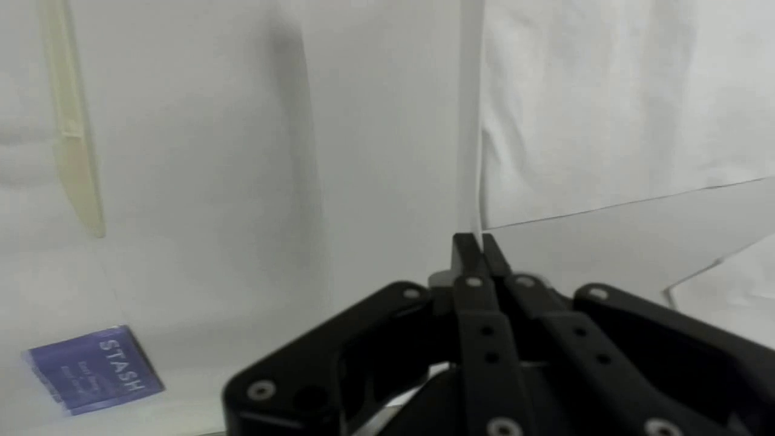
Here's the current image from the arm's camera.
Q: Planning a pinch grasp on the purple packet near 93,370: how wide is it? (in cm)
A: roughly 8.2cm
